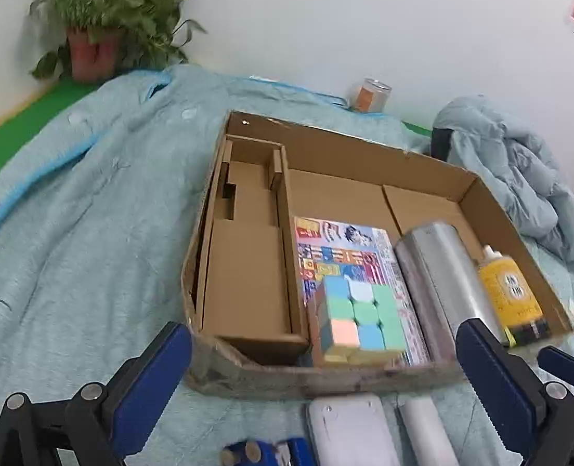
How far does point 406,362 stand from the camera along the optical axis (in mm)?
258

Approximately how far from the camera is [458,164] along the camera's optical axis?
588 millimetres

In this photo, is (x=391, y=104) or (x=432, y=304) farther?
(x=391, y=104)

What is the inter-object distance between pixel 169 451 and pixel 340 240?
0.904 ft

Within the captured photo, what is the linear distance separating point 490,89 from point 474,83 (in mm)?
79

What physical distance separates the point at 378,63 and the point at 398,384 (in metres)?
0.93

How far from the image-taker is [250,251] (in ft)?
0.99

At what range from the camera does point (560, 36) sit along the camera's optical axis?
72.5cm

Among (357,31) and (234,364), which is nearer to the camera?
(234,364)

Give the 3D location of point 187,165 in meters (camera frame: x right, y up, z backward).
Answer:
(-0.151, 0.100, -0.459)

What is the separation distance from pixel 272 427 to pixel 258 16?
0.94 metres

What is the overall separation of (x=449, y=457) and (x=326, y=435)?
0.372ft

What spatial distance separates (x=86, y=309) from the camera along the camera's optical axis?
257 millimetres

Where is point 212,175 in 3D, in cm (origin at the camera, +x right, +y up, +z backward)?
(-7.8, 5.9, -32.2)

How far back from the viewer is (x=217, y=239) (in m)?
0.30

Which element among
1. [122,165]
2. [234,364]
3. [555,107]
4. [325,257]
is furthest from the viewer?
[555,107]

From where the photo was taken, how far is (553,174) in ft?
1.76

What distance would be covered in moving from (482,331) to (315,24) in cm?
94.1

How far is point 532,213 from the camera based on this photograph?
529mm

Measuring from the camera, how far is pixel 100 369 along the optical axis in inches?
8.72

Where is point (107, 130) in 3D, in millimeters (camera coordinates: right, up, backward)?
(-287, 158, -430)

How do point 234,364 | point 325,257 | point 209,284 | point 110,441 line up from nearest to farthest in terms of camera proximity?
point 110,441
point 234,364
point 209,284
point 325,257

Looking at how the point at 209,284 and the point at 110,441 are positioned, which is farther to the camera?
the point at 209,284
